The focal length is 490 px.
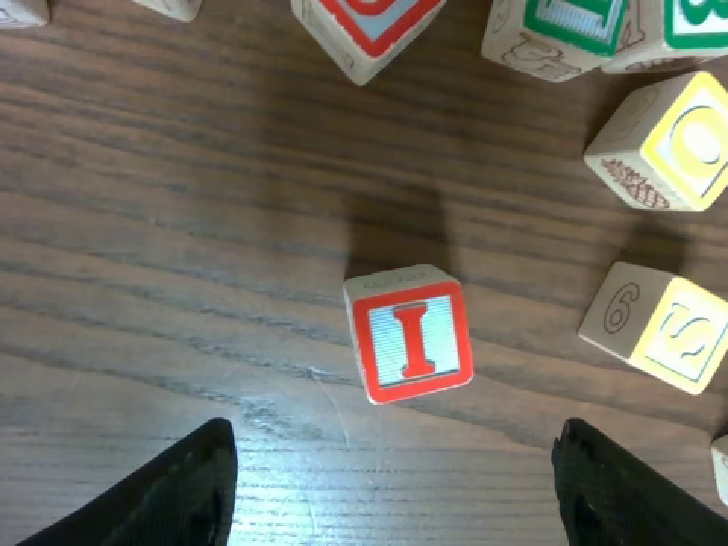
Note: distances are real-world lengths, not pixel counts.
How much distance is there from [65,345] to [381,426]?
101 mm

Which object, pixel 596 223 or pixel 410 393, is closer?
pixel 410 393

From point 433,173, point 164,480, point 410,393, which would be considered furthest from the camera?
point 433,173

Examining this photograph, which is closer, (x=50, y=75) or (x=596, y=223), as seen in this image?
(x=50, y=75)

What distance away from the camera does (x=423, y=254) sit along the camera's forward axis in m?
0.159

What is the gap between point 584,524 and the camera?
7.6cm

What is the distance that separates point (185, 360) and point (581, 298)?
0.436ft

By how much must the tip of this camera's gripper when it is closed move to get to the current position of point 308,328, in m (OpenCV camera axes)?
(-0.022, -0.016, 0.063)

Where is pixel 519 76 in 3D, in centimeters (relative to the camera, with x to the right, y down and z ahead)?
(4.9, -6.2, 15.3)

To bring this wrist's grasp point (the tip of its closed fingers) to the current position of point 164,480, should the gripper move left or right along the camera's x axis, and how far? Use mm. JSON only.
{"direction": "left", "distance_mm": 33}

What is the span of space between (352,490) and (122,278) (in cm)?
10.2

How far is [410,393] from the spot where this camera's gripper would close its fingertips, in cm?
3.9

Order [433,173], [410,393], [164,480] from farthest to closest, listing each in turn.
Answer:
[433,173] → [410,393] → [164,480]

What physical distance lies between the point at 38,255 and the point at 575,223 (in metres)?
0.166

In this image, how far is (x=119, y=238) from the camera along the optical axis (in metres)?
0.147

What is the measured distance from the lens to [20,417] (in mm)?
152

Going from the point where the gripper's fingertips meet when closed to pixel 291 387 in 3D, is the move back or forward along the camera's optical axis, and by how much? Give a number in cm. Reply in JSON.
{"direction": "forward", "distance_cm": 6.6}

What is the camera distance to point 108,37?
5.44 inches

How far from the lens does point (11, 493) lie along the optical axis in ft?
0.512

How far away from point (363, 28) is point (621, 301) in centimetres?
11.3

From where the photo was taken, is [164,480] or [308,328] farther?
[308,328]

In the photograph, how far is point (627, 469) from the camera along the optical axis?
0.069 metres

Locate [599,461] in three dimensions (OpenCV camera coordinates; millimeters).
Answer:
(36, 29, 74)

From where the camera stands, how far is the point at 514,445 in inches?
6.86

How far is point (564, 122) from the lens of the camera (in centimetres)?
15.7

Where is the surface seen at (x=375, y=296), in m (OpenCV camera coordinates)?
(0.003, 0.006, 0.128)

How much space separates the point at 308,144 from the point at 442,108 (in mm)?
43
